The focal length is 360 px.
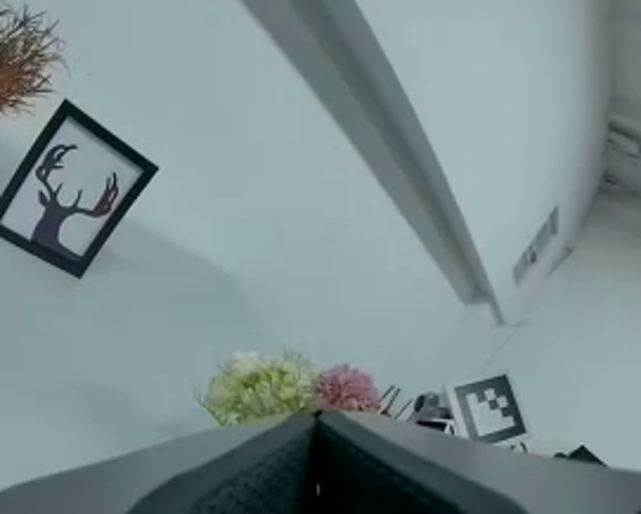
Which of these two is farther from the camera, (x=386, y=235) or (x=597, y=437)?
(x=597, y=437)

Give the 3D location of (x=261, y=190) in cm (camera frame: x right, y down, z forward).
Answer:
(-16.7, -18.7, 98.4)

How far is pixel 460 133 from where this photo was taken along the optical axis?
1117 mm

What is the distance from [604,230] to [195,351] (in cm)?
322.8

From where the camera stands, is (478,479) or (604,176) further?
(604,176)

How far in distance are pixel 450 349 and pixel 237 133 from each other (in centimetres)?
222.9

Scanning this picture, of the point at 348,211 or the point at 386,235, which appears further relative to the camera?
the point at 386,235

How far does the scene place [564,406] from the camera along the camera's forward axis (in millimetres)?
2191

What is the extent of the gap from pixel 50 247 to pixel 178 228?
1.575 ft

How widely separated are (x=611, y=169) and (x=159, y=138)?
10.428ft

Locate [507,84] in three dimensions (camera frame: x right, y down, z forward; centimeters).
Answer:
(68.8, -63.0, 114.5)

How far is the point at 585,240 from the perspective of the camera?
2.558 meters

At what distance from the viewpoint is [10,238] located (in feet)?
1.259

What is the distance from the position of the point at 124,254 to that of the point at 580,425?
290.4 cm

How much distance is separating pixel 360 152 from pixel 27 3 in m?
0.955

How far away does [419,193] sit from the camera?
1.386 meters

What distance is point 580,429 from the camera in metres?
2.068

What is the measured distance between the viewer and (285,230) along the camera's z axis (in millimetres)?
1106

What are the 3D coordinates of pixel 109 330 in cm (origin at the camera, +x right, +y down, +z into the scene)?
(-27.8, 9.9, 42.7)

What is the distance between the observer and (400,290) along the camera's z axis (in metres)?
1.667

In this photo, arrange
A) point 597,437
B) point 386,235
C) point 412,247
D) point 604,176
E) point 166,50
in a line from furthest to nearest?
point 604,176
point 597,437
point 412,247
point 386,235
point 166,50

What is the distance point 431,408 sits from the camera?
29.3cm

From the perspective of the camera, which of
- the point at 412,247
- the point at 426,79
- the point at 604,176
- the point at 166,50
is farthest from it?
the point at 604,176
